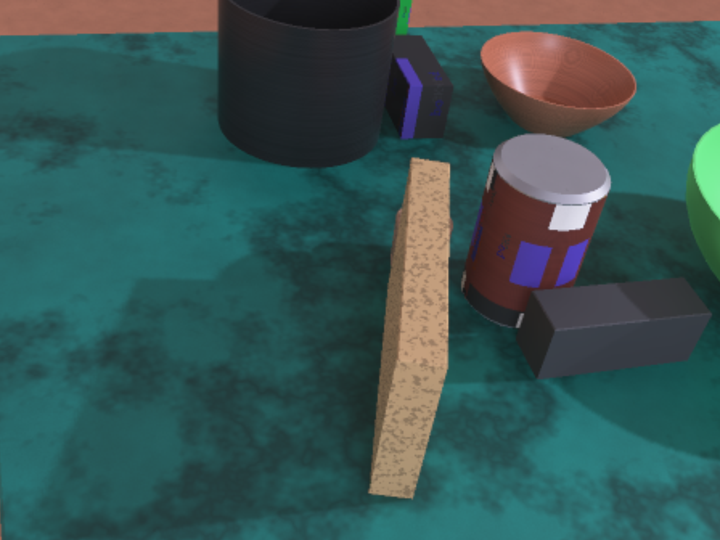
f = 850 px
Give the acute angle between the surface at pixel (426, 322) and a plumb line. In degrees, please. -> 90°
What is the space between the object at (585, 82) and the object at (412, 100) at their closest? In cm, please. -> 4.1 cm
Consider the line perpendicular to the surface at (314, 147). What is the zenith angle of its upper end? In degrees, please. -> 90°
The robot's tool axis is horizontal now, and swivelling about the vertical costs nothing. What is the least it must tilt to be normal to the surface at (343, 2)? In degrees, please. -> 0°
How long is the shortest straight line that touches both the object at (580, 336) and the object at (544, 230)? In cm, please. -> 0.4 cm
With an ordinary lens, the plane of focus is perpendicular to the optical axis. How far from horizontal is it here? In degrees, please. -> 50°
